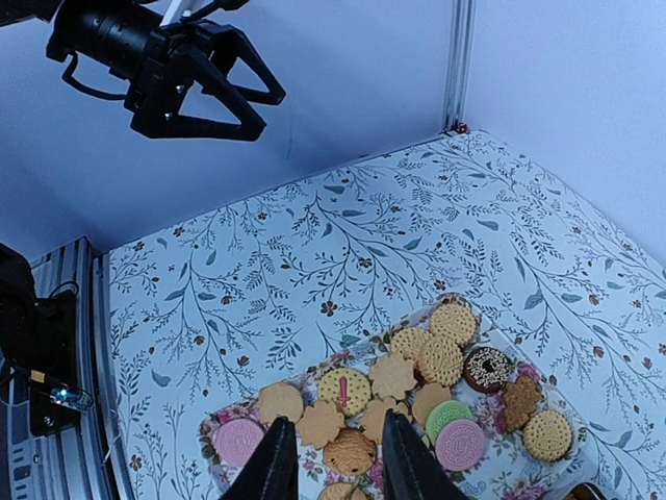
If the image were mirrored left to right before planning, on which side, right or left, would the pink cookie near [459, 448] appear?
left
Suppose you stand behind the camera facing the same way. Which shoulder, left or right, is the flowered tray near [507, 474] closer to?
right
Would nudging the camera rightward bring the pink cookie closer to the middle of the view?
yes
